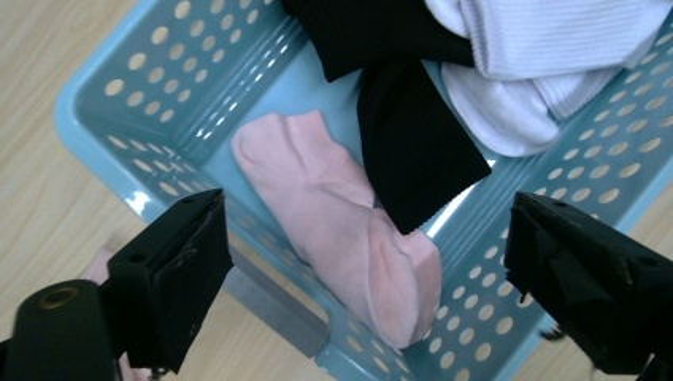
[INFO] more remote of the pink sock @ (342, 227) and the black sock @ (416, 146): The black sock.
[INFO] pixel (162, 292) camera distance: 0.066 metres.
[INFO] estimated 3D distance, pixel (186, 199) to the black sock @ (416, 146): 0.154 metres.
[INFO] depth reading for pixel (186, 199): 0.090 metres.
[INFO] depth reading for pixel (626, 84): 0.205 metres.
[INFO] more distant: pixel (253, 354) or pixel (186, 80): Pixel (253, 354).
